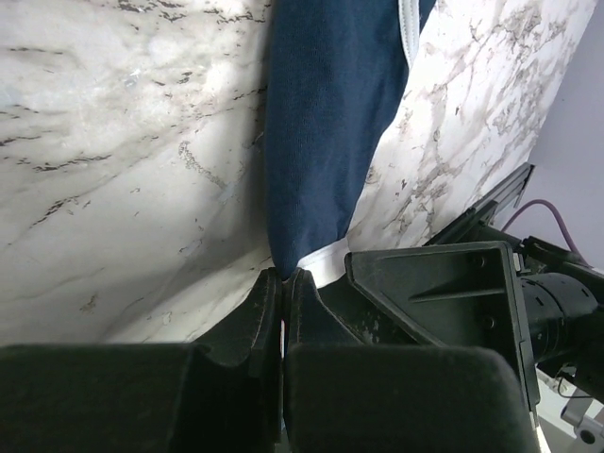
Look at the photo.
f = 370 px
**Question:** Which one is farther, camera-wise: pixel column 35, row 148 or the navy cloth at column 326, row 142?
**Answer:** navy cloth at column 326, row 142

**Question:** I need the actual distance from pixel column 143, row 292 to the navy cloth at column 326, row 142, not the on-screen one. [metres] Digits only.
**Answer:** 0.086

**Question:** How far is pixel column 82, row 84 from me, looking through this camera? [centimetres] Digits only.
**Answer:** 8.8

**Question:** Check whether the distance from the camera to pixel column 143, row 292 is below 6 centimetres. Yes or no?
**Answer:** no

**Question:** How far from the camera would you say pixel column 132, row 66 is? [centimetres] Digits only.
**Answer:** 9.4

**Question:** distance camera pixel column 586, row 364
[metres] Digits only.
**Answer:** 0.218

